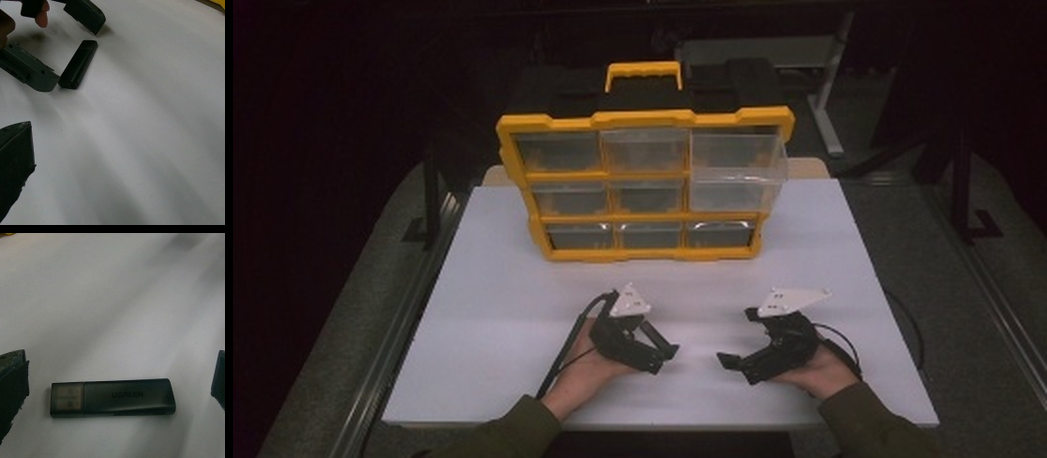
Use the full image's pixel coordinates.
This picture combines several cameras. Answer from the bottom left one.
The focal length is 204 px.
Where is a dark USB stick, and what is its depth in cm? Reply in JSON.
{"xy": [112, 397], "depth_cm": 10.0}
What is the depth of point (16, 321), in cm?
13.0
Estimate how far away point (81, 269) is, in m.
0.162
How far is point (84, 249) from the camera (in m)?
0.176
